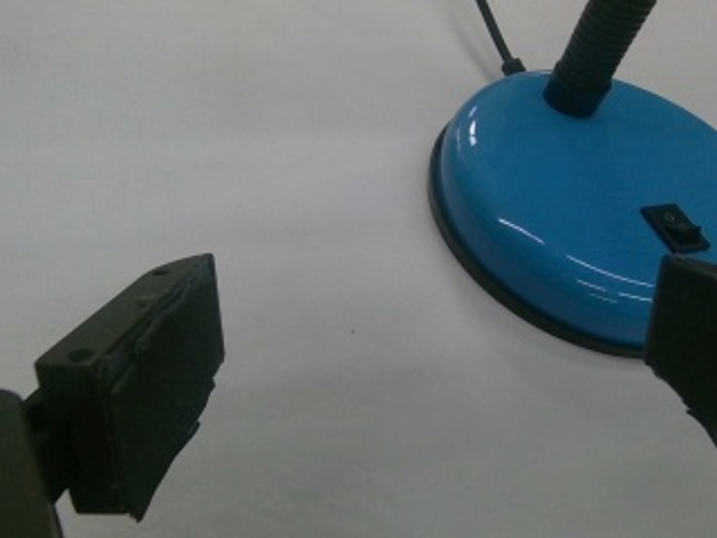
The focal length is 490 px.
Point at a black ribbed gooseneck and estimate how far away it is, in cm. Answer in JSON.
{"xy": [594, 50], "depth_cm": 18.4}
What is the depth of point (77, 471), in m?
0.06
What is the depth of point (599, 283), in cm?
15.5
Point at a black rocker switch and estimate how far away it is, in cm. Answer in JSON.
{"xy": [677, 225], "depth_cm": 16.7}
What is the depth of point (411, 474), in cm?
13.3
